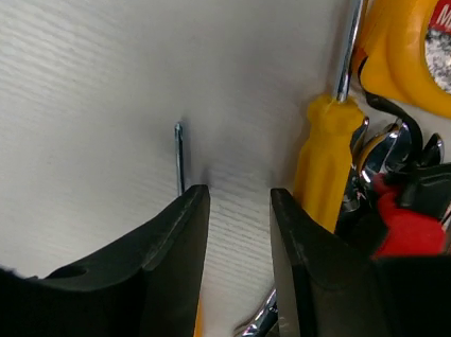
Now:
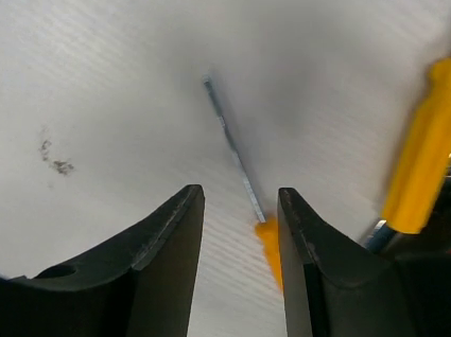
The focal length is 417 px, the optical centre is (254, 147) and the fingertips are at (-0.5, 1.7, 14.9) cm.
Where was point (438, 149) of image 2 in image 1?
[324, 192]
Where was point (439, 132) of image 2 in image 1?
[322, 176]
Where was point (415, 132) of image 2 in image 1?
[300, 175]
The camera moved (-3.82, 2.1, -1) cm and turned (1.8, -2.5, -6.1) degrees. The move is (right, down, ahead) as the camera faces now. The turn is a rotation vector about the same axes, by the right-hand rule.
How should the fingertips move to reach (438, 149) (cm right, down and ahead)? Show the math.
Match in image 1: (324, 192)
Lens distortion: small
Corrected for the turn = (324, 192) rotated by (-1.8, 2.5, 6.1) degrees = (337, 214)
Shift in x = 337 - 438 = -101 px
Pixels from centre = 337 - 254 = 83 px
Depth = (focal length * move right - pixels from centre * move ahead) / shift = (417 * (-3.82) - 83 * (-1)) / (-101) = (-1592.94 - (-83)) / (-101) = -1509.94 / (-101) = 14.9 cm
Right of the camera = (x - centre x) * depth / focal length = (438 - 254) * 14.9 / 417 = 6.6 cm
Down from the camera = (y - centre y) * depth / focal length = (149 - 147) * 14.9 / 417 = 0.1 cm
From the fingertips = (right, down, depth) - fingertips = (6.6, 0.1, 14.9) - (-0.5, 1.7, 14.9) = (7.1, -1.6, 0.0) cm
Is that point where the fingertips would close? no
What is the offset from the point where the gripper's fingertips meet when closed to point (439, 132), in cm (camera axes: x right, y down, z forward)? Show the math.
Match in image 1: (322, 176)
Lens distortion: small
Corrected for the turn = (322, 176) rotated by (-1.8, 2.5, 6.1) degrees = (337, 198)
Shift in x = 337 - 439 = -102 px
Pixels from centre = 337 - 254 = 83 px
Depth = (focal length * move right - pixels from centre * move ahead) / shift = (417 * (-3.82) - 83 * (-1)) / (-102) = (-1592.94 - (-83)) / (-102) = -1509.94 / (-102) = 14.8 cm
Right of the camera = (x - centre x) * depth / focal length = (439 - 254) * 14.8 / 417 = 6.6 cm
Down from the camera = (y - centre y) * depth / focal length = (132 - 147) * 14.8 / 417 = -0.5 cm
From the fingertips = (right, down, depth) - fingertips = (6.6, -0.5, 14.8) - (-0.5, 1.7, 14.9) = (7.1, -2.2, -0.1) cm
Is that point where the fingertips would close? no
